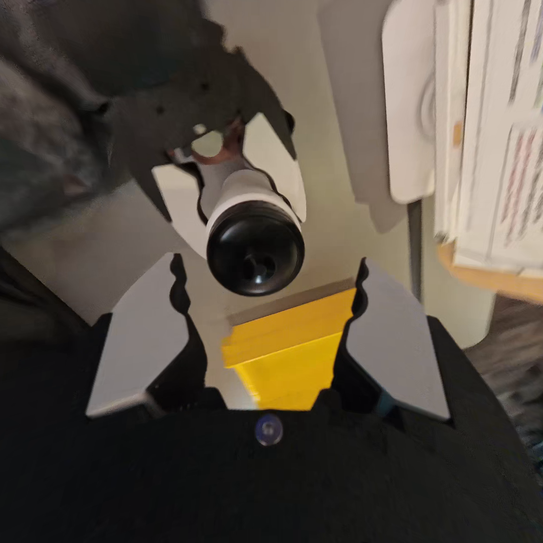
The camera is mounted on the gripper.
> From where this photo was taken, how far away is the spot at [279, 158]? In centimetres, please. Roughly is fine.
17cm.
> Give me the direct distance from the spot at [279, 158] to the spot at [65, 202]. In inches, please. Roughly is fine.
12in.
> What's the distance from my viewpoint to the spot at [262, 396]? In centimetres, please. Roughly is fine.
50cm.
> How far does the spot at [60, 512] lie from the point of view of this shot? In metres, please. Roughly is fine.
0.04m.
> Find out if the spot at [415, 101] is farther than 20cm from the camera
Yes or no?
Yes.
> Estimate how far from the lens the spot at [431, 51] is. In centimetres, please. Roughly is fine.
27cm.
